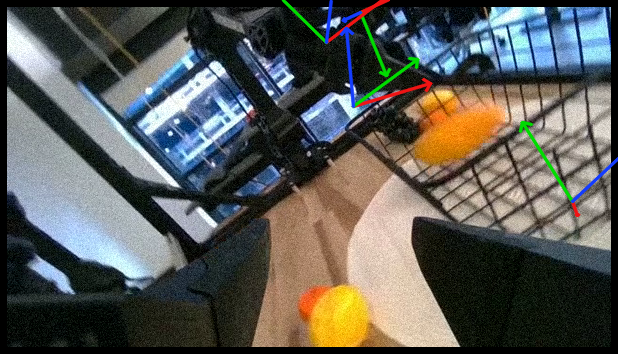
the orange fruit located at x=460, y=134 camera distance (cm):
38.5
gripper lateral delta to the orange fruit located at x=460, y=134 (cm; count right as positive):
17.2
